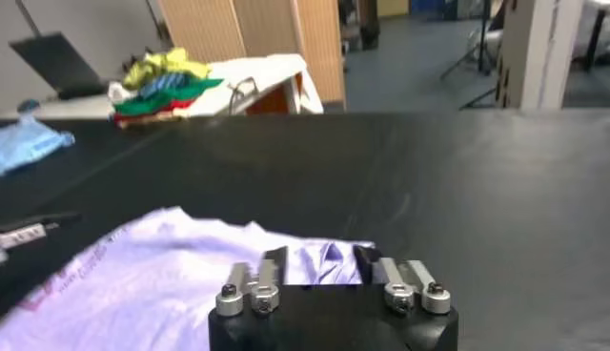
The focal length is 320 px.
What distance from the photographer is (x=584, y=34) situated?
254.7cm

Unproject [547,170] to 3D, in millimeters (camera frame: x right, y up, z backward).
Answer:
(261, 11, -337)

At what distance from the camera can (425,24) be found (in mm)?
5228

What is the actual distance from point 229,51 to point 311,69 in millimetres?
673

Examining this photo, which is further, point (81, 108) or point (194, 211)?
point (81, 108)

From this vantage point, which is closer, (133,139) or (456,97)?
(133,139)

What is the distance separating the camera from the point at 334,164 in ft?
1.441

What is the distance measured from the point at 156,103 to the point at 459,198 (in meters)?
0.743

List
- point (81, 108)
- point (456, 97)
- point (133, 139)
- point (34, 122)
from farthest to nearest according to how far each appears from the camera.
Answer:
point (456, 97)
point (81, 108)
point (34, 122)
point (133, 139)

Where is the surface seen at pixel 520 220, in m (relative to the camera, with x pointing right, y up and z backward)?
(0.198, -0.037, -0.287)

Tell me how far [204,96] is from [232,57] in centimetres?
160.7

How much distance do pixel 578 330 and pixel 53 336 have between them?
39.6 cm

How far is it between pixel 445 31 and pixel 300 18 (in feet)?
10.857

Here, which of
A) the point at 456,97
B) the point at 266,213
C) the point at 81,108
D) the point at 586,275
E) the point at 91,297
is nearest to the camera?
the point at 586,275

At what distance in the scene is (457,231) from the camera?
0.962 ft

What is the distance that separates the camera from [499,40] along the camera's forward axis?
289.4 cm

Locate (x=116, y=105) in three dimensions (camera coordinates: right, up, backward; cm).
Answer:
(-51.2, 20.3, -83.7)

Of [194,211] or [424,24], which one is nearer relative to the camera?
[194,211]

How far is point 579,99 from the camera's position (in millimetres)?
2104

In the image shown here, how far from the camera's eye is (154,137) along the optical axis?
0.700 m

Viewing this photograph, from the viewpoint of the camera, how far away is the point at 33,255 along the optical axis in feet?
1.312

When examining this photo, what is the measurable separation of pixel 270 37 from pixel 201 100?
149.5cm

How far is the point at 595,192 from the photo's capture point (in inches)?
11.70
